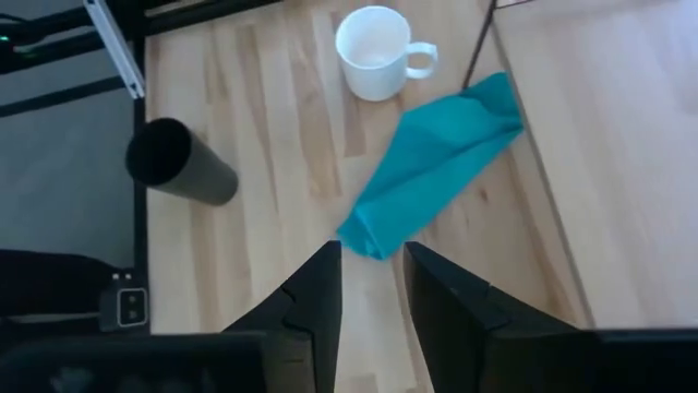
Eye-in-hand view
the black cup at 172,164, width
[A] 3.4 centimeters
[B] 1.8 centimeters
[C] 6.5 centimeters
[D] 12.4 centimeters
C
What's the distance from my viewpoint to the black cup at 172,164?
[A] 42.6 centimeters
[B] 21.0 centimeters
A
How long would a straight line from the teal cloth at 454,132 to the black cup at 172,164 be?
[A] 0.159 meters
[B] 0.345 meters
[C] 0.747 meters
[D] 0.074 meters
B
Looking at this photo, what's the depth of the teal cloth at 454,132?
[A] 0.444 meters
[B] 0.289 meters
A
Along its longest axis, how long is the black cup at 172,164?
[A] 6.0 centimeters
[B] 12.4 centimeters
B
